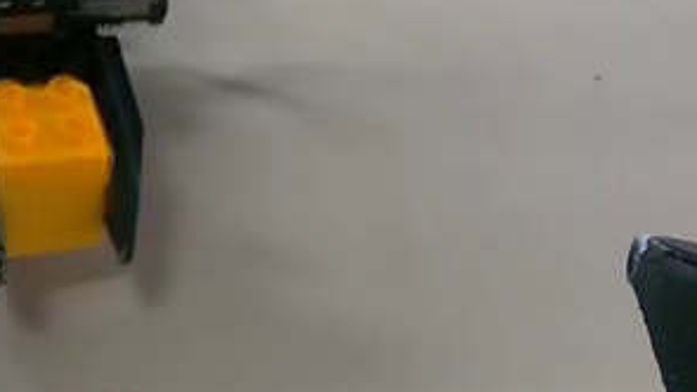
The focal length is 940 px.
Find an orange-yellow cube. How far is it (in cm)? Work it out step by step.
Location: (48, 140)
Opposite edges: (37, 87), (65, 250)
Span in the image = sqrt((65 - 37)^2 + (250 - 87)^2) = 165 px
Physical span ≈ 4.8 cm
Depth = focal length * physical span / span in the image = 940 * 4.8 / 165 = 27.3 cm
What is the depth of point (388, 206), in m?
0.311
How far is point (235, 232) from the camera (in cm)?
30.1
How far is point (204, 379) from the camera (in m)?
0.258
